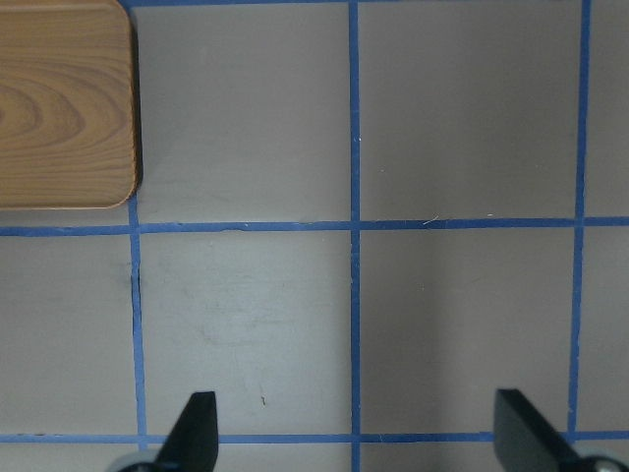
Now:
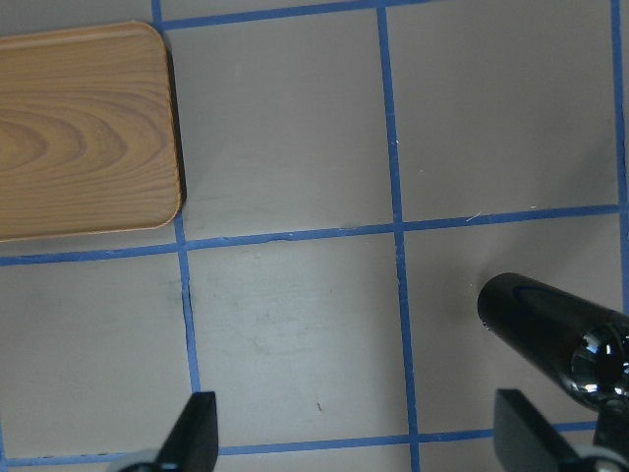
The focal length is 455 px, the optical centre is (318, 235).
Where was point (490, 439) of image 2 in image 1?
[431, 442]
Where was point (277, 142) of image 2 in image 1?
[239, 130]
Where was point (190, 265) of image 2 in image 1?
[141, 248]
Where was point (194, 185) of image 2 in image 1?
[151, 167]
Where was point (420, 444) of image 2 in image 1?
[361, 444]
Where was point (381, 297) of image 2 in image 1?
[333, 294]
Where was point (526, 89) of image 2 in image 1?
[492, 97]
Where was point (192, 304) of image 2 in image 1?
[141, 288]
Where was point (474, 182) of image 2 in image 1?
[433, 186]
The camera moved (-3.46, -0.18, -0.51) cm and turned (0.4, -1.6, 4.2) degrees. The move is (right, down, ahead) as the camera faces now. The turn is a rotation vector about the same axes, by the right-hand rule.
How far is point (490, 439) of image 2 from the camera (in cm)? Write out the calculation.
Same point in image 1: (431, 442)
Lens distortion: small
Corrected for the turn = (431, 442) rotated by (-0.4, 1.6, -4.2) degrees = (460, 438)
Disparity in x = 460 - 490 = -30 px
Pixels from centre = 460 - 318 = 142 px
Depth = (focal length · move right - pixels from centre · move ahead) / disparity = (455 · (-3.46) - 142 · (-0.51)) / (-30) = (-1574.3 - (-72.42)) / (-30) = -1501.88 / (-30) = 50.1 cm
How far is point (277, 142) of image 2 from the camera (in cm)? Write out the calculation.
Same point in image 1: (239, 130)
Lens distortion: small
Corrected for the turn = (239, 130) rotated by (-0.4, 1.6, -4.2) degrees = (245, 139)
Disparity in x = 245 - 277 = -32 px
Pixels from centre = 245 - 318 = -73 px
Depth = (focal length · move right - pixels from centre · move ahead) / disparity = (455 · (-3.46) - (-73) · (-0.51)) / (-32) = (-1574.3 - 37.23) / (-32) = -1611.53 / (-32) = 50.4 cm
